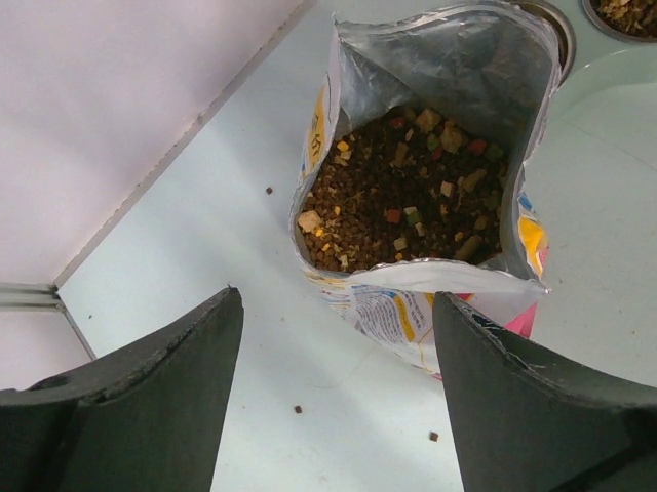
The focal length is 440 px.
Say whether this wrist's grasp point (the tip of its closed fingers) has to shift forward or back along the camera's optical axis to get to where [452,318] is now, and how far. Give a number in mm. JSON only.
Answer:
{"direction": "back", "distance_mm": 26}

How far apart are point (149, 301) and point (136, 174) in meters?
0.192

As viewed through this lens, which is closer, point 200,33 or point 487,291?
point 487,291

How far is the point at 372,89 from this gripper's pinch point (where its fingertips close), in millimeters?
223

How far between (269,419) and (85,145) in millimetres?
423

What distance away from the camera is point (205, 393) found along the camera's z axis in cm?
11.2

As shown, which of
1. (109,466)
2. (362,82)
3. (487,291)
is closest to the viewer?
(109,466)

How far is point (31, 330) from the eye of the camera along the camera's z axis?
660 mm

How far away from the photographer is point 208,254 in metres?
0.611

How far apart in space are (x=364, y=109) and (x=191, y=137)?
405mm

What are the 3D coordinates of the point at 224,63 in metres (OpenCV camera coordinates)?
(-0.146, -0.257, 0.622)

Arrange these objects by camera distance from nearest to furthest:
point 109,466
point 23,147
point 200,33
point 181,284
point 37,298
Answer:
point 109,466 → point 23,147 → point 200,33 → point 181,284 → point 37,298

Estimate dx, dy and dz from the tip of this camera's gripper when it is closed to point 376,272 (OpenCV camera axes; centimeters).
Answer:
(2.3, -0.5, 7.8)

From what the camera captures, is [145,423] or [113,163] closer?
[145,423]

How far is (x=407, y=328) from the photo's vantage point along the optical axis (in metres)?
0.321

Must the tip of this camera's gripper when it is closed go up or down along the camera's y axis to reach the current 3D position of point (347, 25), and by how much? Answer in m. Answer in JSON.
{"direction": "up", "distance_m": 0.159}

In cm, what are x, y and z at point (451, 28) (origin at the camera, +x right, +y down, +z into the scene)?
(7.7, -13.6, 27.2)

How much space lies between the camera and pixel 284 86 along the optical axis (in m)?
0.613

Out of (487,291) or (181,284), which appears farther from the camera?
(181,284)

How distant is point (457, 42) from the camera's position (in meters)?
0.282

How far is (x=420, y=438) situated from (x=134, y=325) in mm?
418

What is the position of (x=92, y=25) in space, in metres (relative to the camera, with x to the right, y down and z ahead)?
(-0.252, -0.237, 0.475)

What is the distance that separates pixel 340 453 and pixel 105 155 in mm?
494

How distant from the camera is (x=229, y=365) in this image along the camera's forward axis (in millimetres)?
137

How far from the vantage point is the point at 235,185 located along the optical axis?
61.4 cm

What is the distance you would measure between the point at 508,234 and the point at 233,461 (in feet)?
1.562

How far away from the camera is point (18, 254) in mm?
631
